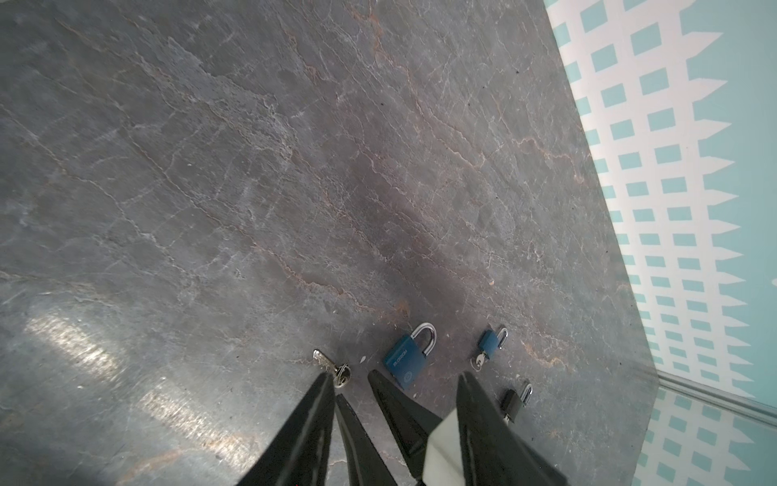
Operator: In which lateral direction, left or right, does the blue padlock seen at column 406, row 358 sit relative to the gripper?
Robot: Right.
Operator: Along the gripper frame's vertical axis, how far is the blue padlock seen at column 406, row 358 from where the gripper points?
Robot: Down 0.13 m.
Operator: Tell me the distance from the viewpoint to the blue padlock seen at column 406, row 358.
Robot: 0.26 m.
